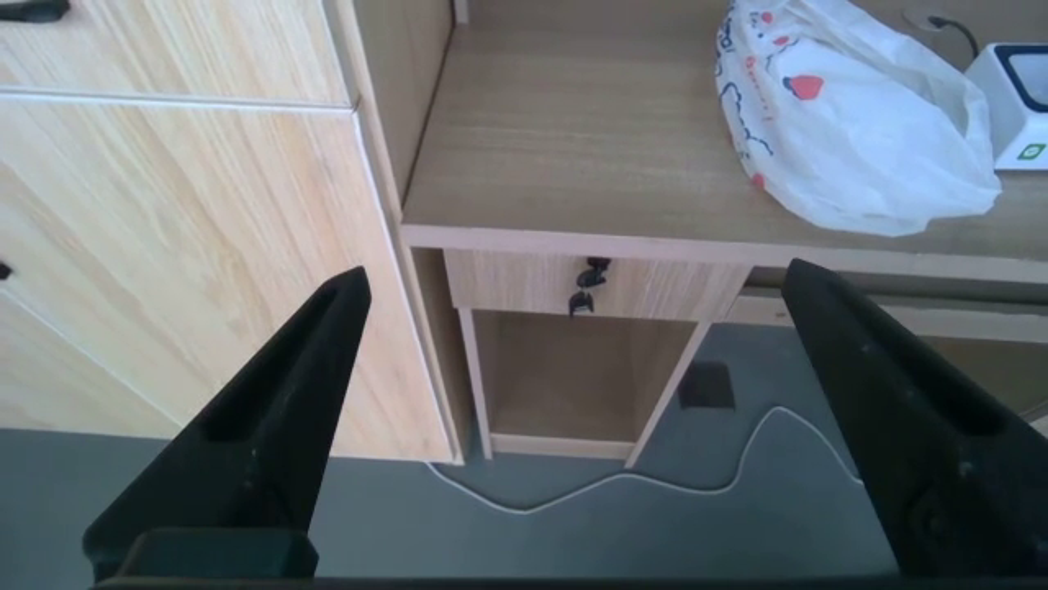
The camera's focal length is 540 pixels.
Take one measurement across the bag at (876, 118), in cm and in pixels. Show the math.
Real size ≈ 24.5 cm
Opposite edges: (726, 118), (989, 118)
Size in pixels = 989 - 726 = 263 px
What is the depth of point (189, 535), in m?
0.065
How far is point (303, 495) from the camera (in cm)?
9.6
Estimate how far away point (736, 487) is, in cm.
105.0
